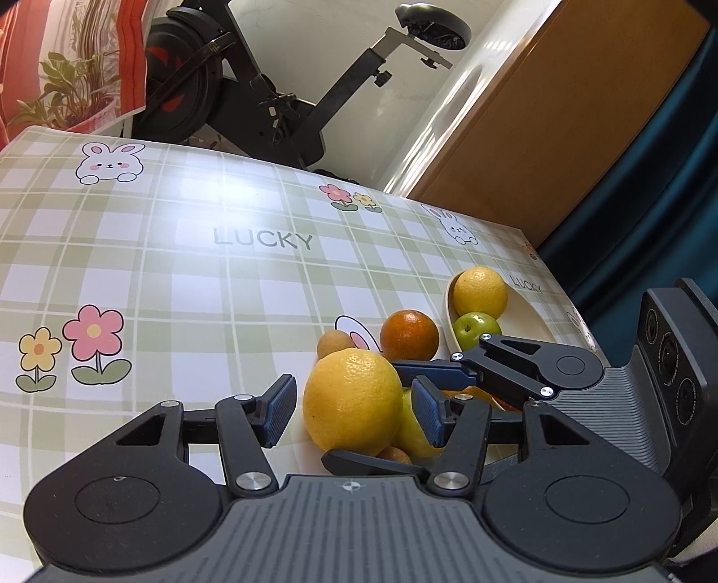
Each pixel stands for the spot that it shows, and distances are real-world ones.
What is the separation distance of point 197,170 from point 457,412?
314 mm

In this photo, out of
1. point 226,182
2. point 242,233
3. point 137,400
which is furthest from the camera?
point 226,182

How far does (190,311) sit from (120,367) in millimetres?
61

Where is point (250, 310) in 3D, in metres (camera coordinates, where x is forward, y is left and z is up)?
(0.223, 0.069, -0.005)

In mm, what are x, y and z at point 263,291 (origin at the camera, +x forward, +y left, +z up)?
(239, 64, 8)

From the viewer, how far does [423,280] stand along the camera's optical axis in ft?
1.138

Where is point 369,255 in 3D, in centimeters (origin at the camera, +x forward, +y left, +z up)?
(32.8, -1.8, 4.7)

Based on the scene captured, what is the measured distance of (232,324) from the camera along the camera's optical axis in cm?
20.9

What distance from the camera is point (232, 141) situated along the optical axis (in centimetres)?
95.8

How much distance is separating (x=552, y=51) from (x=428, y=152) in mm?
397

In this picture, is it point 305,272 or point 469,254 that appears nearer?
point 305,272

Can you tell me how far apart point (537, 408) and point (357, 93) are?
1.268 m

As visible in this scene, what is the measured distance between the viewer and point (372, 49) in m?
0.702

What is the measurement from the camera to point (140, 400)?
149mm

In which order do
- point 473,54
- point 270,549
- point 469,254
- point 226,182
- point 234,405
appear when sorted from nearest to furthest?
point 270,549 < point 234,405 < point 226,182 < point 469,254 < point 473,54

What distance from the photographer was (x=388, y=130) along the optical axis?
116.8 centimetres

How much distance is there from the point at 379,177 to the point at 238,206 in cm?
111.9

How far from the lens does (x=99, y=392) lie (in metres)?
0.138

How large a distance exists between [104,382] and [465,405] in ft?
0.580

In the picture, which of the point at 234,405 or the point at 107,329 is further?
the point at 107,329

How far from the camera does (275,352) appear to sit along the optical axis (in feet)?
0.695

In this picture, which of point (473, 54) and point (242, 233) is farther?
point (473, 54)

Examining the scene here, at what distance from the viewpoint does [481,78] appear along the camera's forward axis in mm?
605
